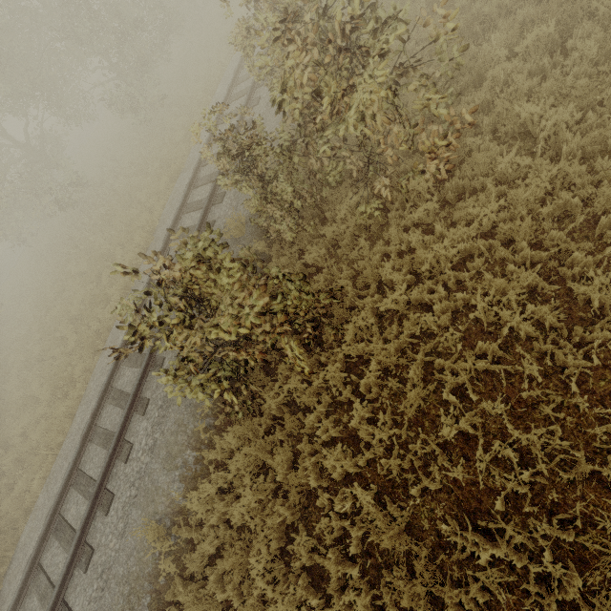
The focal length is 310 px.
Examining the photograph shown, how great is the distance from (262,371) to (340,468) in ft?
8.34

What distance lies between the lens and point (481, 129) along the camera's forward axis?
6.18 m

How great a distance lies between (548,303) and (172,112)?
1967cm

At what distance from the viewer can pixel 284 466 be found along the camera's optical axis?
543 cm

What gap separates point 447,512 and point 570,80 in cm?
708

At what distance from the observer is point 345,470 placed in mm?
4941

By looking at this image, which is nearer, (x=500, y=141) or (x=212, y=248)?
(x=212, y=248)

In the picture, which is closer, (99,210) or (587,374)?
(587,374)

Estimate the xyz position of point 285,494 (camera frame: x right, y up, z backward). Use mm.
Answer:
(-349, -3366, -5453)

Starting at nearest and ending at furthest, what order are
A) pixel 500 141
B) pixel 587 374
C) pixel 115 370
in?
pixel 587 374, pixel 500 141, pixel 115 370

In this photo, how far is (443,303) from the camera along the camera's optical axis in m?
4.86

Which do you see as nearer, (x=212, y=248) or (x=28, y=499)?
(x=212, y=248)

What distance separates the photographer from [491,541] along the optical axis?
382 centimetres

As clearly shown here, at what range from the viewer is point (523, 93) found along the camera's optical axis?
18.5 ft

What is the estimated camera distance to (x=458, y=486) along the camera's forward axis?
13.8 ft

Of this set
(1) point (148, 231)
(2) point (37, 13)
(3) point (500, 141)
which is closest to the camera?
(3) point (500, 141)

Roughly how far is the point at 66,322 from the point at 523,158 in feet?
51.4

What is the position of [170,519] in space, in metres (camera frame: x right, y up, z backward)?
(-2.70, -4.29, -6.11)

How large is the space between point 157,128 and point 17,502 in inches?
693

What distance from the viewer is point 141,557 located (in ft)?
19.6

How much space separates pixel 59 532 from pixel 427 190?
1118cm

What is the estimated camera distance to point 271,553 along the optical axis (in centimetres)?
519

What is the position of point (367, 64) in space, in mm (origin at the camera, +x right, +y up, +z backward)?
(915, 3582, -4539)
